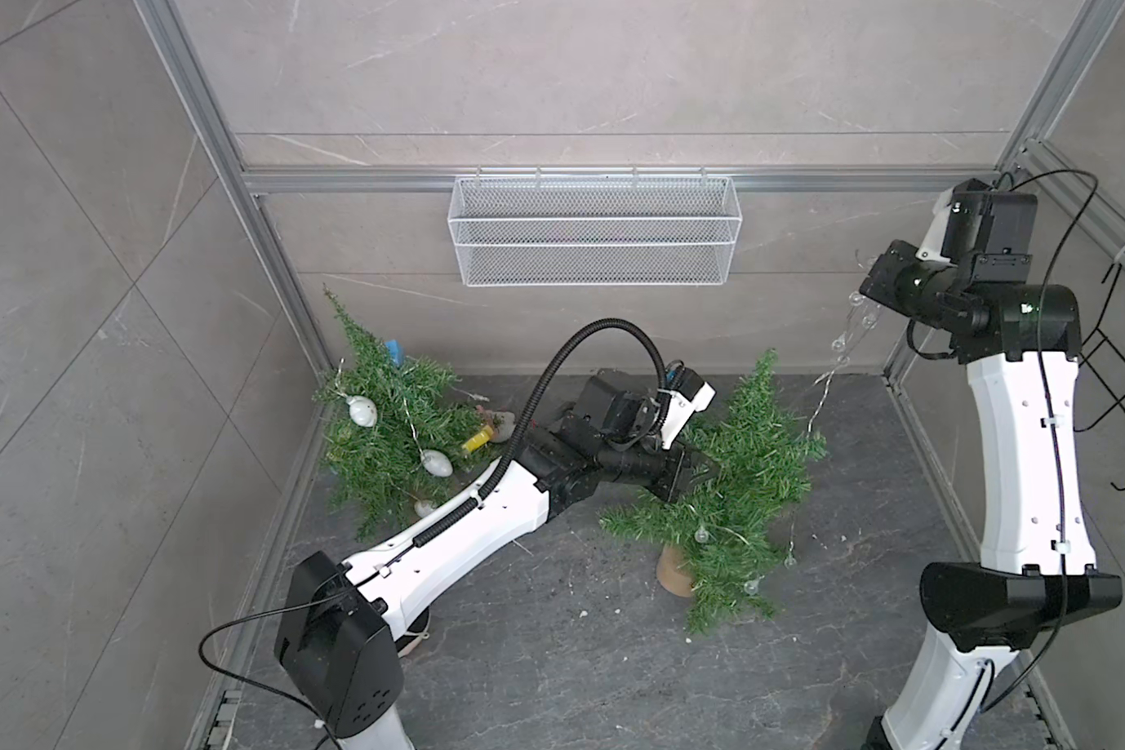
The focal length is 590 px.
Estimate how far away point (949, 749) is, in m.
0.621
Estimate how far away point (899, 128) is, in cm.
89.6
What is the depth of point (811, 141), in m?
0.908
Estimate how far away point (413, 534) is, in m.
0.495
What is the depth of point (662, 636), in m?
0.887
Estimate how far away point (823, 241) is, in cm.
104.0
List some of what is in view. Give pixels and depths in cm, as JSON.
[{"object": "white wire mesh basket", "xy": [518, 242], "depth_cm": 89.9}]
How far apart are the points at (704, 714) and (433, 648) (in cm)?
39.7
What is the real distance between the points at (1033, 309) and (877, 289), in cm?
18.8
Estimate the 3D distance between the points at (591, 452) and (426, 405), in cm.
27.6
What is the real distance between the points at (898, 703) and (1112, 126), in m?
0.766
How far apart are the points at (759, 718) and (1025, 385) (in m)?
0.563
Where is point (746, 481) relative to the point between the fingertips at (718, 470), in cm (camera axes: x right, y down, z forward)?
3.8, 1.4, 0.9
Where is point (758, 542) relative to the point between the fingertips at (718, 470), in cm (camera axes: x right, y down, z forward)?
3.8, 8.1, -4.1
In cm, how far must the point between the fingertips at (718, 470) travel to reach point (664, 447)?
10.4
